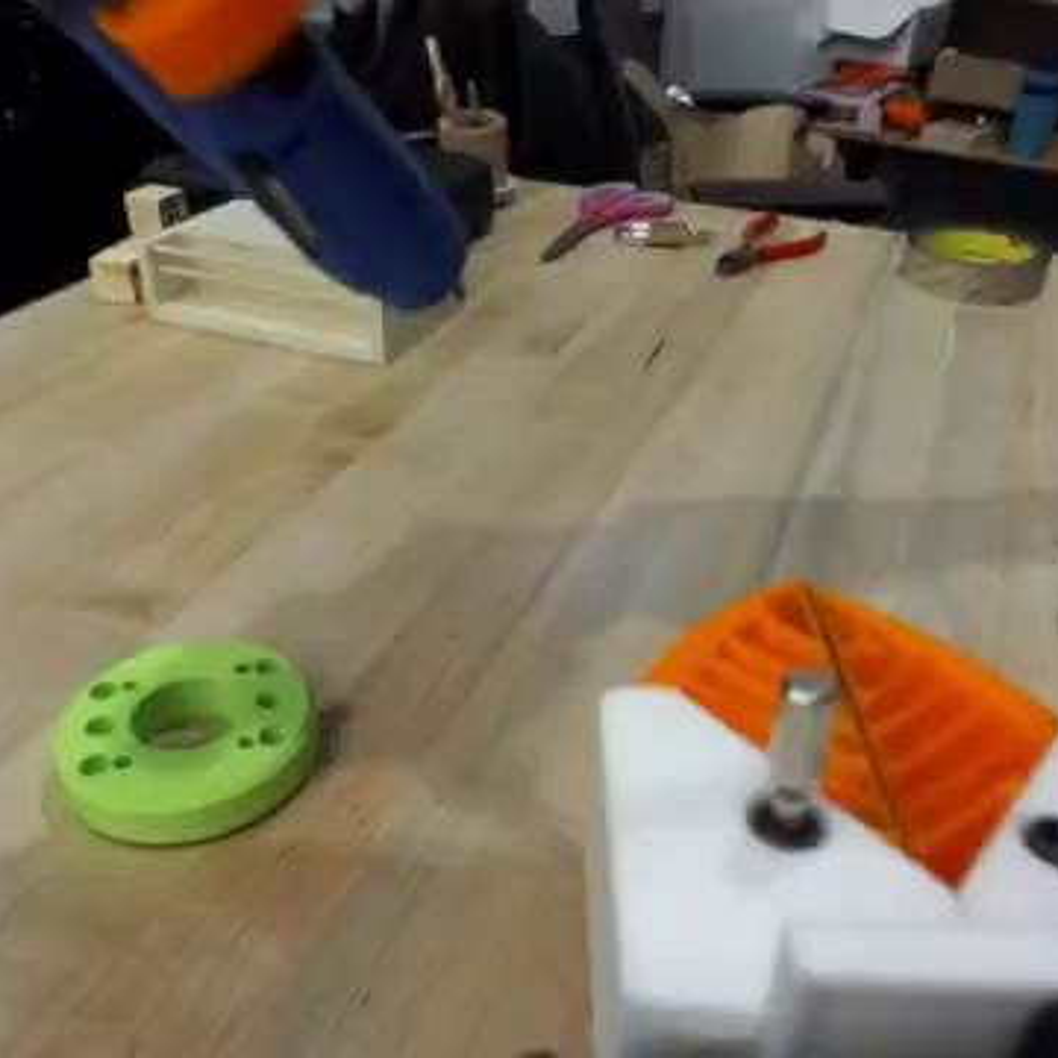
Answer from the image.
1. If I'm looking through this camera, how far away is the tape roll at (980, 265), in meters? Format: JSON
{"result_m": 0.772}
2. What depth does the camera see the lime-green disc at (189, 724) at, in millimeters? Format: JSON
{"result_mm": 396}
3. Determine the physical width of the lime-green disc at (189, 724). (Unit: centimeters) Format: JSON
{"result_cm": 8.6}
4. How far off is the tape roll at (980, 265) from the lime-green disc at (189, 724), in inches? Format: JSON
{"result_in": 25.2}
